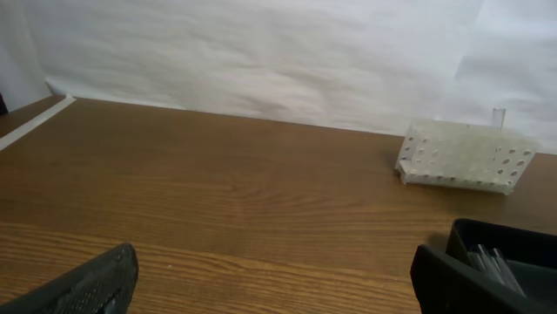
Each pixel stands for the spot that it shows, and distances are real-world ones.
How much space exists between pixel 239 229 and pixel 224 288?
79 mm

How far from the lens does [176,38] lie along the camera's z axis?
57.6 centimetres

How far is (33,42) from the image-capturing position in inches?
24.25

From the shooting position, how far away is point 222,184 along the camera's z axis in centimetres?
41.9

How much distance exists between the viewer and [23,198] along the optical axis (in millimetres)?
359

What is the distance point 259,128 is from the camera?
1.967 feet

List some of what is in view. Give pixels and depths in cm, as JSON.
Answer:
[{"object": "white backdrop", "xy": [260, 52], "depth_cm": 57.2}]

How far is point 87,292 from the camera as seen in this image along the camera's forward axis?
0.246 feet

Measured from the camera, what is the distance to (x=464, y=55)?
538 mm

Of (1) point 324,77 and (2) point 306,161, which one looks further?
(1) point 324,77

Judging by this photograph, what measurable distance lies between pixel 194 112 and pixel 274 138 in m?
0.212

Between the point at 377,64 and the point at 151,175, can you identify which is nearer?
the point at 151,175

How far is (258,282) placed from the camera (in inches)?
11.20

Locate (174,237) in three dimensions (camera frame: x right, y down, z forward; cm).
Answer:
(-11.3, 9.2, 32.4)

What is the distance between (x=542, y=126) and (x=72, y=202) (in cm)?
85.9

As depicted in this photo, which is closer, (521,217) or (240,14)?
(521,217)

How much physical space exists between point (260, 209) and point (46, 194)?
28.5cm

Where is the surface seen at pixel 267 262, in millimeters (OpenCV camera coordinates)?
(-5, 113, 307)
